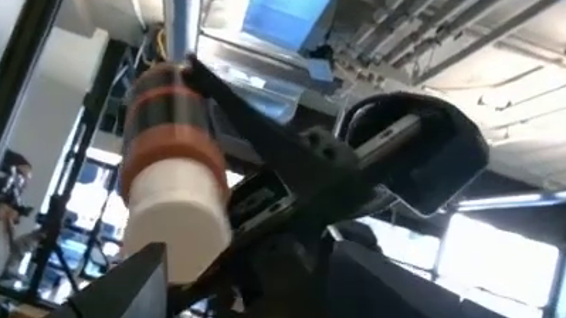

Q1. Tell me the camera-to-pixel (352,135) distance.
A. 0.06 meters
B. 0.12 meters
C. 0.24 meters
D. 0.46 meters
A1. C

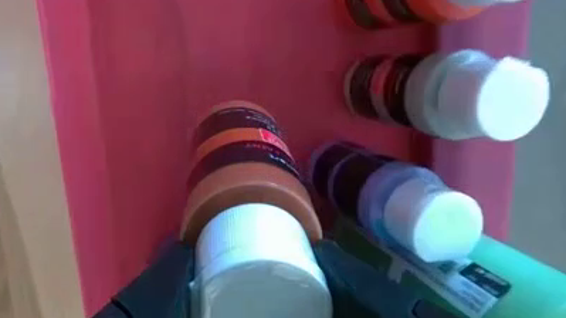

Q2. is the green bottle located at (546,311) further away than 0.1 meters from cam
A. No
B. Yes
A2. B

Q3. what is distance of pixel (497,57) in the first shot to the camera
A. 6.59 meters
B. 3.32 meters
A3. B

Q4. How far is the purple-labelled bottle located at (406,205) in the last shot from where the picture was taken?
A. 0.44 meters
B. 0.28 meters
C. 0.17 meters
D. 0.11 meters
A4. C

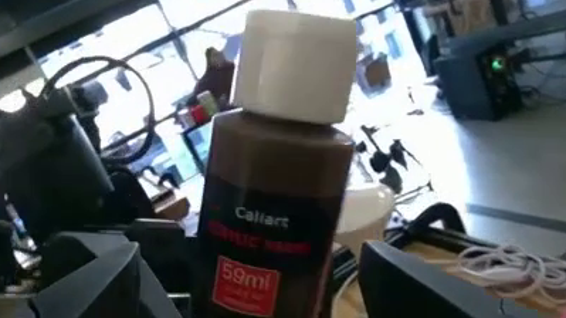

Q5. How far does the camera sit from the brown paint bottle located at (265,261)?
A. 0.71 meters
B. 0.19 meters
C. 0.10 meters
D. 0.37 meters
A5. C

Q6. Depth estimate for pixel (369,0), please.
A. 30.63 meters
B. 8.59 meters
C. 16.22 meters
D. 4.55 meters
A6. D

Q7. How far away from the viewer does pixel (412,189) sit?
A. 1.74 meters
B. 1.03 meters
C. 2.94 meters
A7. C

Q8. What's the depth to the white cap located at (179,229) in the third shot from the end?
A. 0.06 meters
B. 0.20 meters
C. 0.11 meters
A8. C

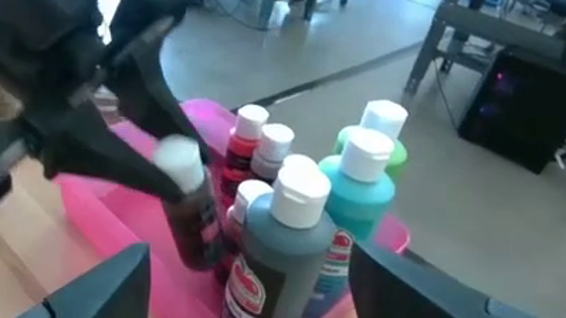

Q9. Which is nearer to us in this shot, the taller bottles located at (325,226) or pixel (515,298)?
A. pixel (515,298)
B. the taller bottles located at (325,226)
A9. B

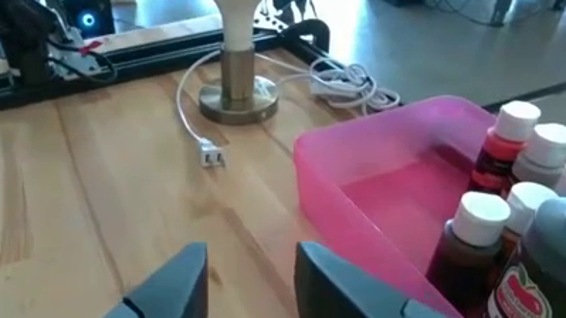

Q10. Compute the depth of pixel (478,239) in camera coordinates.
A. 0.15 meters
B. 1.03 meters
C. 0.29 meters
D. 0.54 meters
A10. C

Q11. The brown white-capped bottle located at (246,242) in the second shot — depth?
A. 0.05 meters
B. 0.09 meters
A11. B

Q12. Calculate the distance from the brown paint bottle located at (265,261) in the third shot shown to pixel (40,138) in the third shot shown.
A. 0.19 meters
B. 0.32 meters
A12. A

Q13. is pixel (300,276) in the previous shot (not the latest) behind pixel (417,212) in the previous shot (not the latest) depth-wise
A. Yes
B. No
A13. B

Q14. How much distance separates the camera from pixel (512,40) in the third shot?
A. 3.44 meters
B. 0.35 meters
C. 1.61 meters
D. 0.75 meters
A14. A

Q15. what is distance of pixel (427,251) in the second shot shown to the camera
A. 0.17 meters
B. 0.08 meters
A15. A

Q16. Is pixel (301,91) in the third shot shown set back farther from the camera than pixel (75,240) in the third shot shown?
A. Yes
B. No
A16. B

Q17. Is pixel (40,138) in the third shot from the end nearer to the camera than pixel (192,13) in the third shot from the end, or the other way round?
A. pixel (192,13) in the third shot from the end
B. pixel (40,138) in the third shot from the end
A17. B

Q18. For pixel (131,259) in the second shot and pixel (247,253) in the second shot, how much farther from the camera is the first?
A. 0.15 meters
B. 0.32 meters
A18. A

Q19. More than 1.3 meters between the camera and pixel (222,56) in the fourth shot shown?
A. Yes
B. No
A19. A

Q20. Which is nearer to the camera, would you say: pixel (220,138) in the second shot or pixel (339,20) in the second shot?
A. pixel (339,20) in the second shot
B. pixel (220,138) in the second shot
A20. B

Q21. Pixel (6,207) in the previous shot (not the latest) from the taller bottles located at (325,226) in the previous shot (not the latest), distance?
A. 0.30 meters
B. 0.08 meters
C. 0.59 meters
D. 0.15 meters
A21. A

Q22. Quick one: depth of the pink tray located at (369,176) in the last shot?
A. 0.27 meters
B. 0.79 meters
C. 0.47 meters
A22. C

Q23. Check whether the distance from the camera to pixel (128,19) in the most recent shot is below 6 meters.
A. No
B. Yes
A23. B

